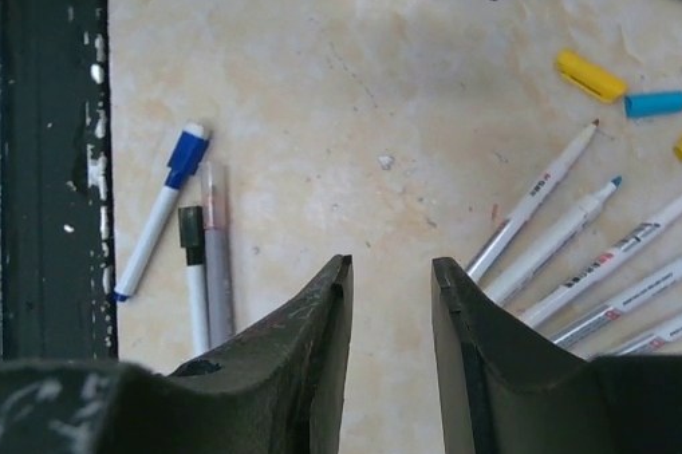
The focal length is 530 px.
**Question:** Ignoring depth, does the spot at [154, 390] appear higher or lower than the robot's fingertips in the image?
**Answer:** lower

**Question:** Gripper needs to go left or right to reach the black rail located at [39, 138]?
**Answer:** left

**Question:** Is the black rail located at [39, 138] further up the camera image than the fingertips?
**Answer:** yes

